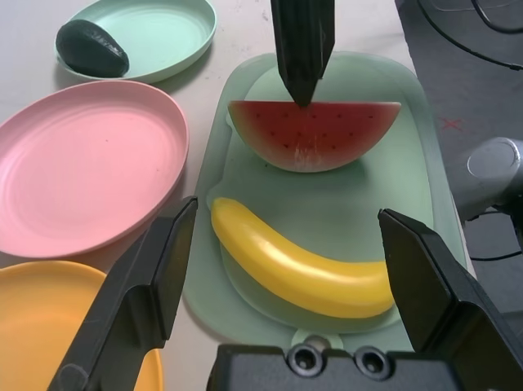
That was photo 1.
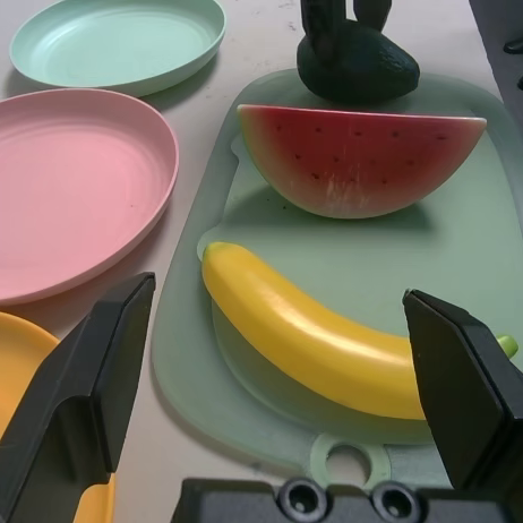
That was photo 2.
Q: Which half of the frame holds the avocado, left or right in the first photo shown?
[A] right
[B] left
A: B
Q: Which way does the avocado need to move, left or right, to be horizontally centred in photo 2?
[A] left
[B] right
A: A
